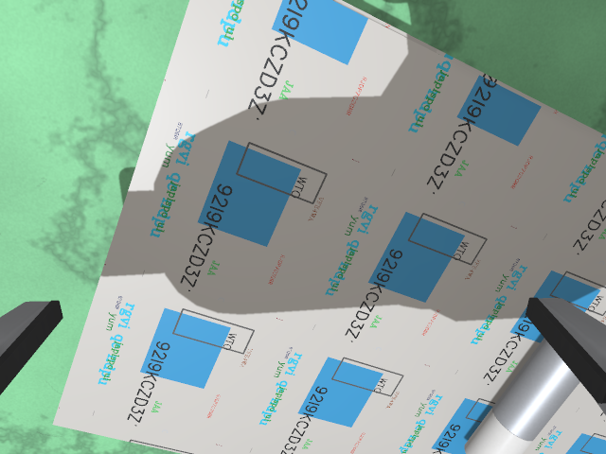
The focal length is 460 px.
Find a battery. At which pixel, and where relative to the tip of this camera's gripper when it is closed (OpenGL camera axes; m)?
(525,405), offset (0.068, -0.036, -0.039)

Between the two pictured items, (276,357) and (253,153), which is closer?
(253,153)

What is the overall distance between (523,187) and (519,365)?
61 mm

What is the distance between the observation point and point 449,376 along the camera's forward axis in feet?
0.48

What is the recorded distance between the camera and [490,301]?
13.8cm

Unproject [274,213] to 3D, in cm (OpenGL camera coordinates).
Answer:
(-0.7, 0.4, -12.0)

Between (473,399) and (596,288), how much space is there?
0.05m

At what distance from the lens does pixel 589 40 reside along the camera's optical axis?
0.13m

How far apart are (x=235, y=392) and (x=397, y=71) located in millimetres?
102

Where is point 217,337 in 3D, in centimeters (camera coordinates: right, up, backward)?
(-2.5, -3.2, -13.3)

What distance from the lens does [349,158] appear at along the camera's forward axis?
0.12 meters

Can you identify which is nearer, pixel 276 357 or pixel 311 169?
pixel 311 169

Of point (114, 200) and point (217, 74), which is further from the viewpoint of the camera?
point (114, 200)

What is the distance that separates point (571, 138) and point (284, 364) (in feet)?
0.33

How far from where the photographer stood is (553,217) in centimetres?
13.0

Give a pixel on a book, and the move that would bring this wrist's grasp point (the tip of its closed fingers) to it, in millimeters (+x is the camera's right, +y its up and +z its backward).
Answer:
(336, 246), offset (11, 12, -26)

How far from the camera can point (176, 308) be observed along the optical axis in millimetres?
128

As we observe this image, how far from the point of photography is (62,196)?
0.13m

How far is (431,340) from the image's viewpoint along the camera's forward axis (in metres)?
0.14
